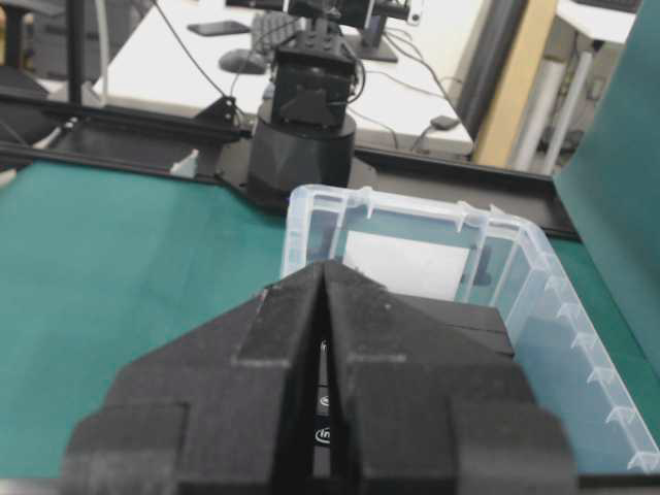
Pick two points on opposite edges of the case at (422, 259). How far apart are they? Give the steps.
Physical size: about 26.3 cm
Edges: (310, 185), (630, 396)
Size in the image = sqrt((630 - 310)^2 + (396 - 185)^2) = 383 px
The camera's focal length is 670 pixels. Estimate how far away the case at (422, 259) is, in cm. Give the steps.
Distance from the camera = focal length * physical size / size in the image = 670 * 26.3 / 383 = 46.0 cm
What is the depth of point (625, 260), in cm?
69.7
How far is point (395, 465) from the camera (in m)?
0.075
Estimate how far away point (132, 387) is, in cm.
8.5
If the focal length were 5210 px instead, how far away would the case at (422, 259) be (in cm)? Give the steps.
Distance from the camera = focal length * physical size / size in the image = 5210 * 26.3 / 383 = 357.8 cm
